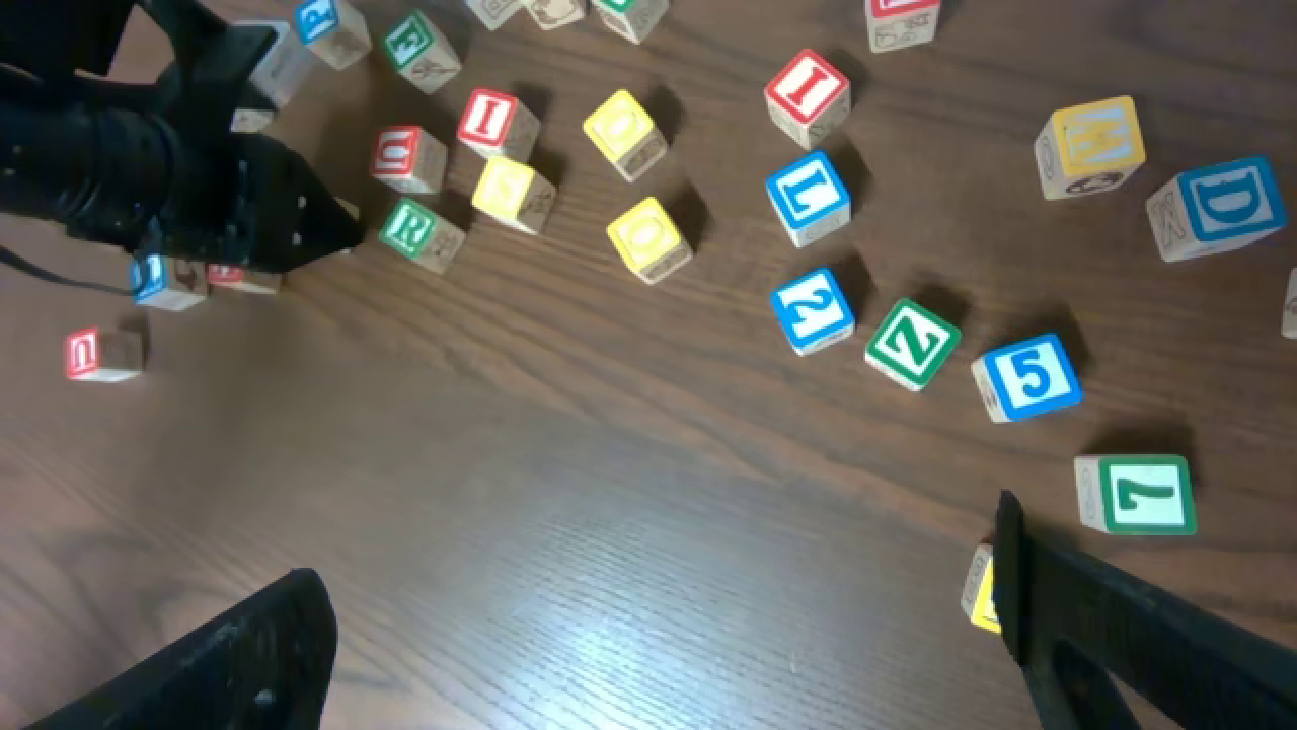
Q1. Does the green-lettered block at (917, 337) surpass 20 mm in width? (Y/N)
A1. Y

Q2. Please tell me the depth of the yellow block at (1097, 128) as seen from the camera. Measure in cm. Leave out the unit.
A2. 27.3

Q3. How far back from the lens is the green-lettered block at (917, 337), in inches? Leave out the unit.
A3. 11.2

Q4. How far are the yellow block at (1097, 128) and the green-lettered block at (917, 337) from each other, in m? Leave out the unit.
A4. 0.114

